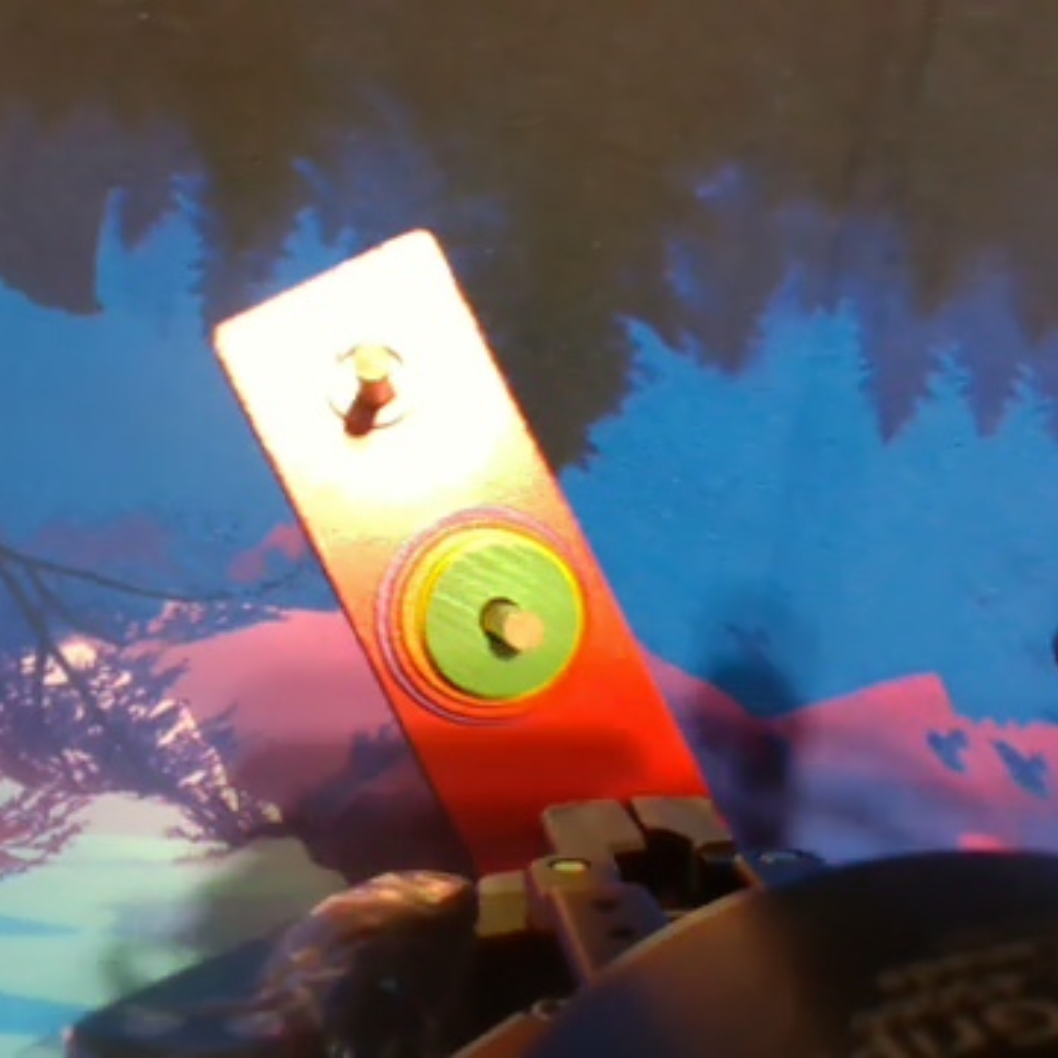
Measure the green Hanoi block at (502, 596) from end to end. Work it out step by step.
True size ≈ 3.6 cm
Endpoints: (502, 530), (502, 697)
Size in the image = 697 - 530 = 167 px
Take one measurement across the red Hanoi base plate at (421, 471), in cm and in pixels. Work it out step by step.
True size ≈ 5.9 cm
Endpoints: (347, 615), (565, 507)
Size in the image = √((565 - 347)² + (615 - 507)²) = 243 px
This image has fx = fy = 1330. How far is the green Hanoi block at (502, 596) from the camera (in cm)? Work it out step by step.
Depth = focal length × true size / size in the image = 1330 × 3.6 / 167 = 28.7 cm
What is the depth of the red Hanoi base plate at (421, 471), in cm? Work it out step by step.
Depth = focal length × true size / size in the image = 1330 × 5.9 / 243 = 32.3 cm
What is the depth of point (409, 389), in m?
0.319
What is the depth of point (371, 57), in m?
0.327
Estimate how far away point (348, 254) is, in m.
0.326
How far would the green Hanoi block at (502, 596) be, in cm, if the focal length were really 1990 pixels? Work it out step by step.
Depth = focal length × true size / size in the image = 1990 × 3.6 / 167 = 42.9 cm
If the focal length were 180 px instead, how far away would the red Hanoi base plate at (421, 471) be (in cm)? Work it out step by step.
Depth = focal length × true size / size in the image = 180 × 5.9 / 243 = 4.4 cm
